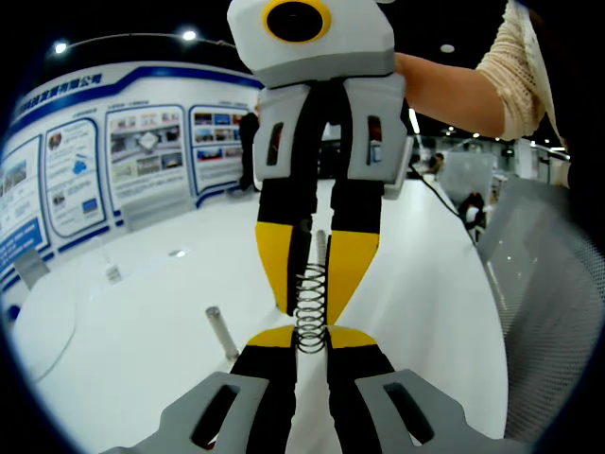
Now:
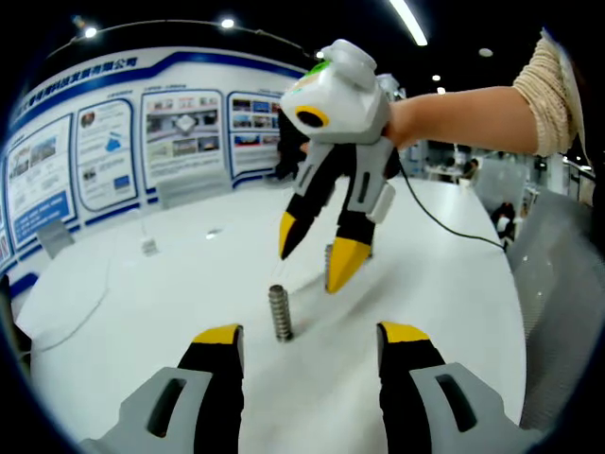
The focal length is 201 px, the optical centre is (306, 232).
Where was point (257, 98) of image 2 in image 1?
[218, 111]
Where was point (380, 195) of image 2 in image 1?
moved
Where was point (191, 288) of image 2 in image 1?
[151, 314]
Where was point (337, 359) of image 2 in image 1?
hidden
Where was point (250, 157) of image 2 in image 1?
[213, 171]
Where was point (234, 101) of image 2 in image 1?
[196, 115]
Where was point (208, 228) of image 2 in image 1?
[170, 249]
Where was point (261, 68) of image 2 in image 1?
[222, 80]
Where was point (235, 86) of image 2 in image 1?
[197, 100]
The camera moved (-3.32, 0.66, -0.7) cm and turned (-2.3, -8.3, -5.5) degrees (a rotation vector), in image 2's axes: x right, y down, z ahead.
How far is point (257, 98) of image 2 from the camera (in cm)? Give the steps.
In image 1: (218, 111)
Lens distortion: too large to triangulate
Depth by eye ~ 215.4 cm
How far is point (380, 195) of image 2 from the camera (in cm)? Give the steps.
In image 1: it moved, so can't triangulate
Depth by eye ~ 14.4 cm
